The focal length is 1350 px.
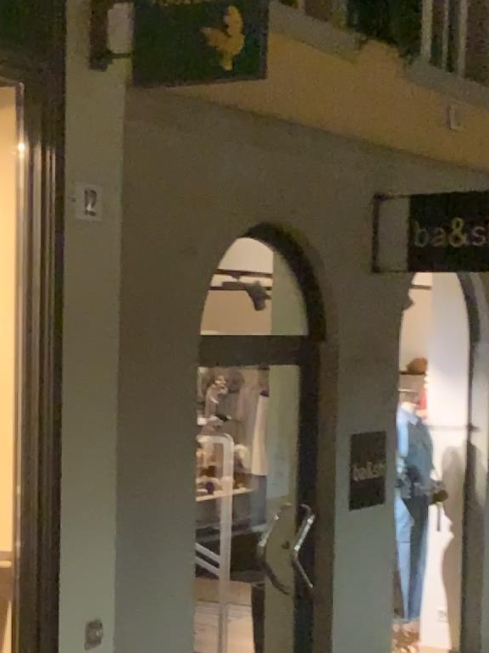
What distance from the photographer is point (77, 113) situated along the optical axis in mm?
4994

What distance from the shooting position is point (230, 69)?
4960 millimetres

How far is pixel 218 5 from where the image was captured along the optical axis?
4913mm

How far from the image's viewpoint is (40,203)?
16.5 feet
